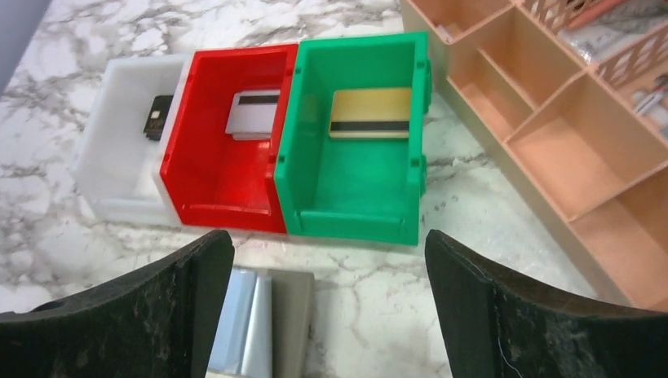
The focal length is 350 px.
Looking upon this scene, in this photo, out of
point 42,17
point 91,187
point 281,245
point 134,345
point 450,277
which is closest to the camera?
point 134,345

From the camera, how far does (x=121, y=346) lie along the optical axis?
2.97 inches

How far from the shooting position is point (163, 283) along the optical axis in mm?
93

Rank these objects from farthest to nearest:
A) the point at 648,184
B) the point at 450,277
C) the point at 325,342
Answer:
the point at 325,342
the point at 648,184
the point at 450,277

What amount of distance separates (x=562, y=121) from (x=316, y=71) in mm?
227

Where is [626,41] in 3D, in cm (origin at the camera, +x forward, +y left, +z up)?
(32.5, -27.5, 13.9)

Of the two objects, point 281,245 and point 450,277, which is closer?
point 450,277

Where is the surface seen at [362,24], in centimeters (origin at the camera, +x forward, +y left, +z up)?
(42.7, -3.5, 19.8)

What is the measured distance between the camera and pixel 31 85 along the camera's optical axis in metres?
0.578

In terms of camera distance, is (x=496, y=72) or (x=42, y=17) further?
(x=42, y=17)

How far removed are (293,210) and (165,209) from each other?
0.148 m

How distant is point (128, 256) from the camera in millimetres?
417

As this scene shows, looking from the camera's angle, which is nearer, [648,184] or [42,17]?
[648,184]

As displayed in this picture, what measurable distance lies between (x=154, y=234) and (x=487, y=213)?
1.196 feet

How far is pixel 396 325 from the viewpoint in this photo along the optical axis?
1.019ft

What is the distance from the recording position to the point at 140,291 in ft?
0.276

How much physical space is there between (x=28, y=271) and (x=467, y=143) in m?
0.555

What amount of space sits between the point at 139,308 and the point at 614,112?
30.1cm

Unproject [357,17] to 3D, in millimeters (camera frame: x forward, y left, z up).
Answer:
(433, -29, 210)

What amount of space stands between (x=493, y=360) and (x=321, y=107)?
0.313 m

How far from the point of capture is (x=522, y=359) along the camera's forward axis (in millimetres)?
69

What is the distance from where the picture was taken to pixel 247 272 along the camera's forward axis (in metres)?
0.356

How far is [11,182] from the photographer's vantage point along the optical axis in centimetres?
51.6
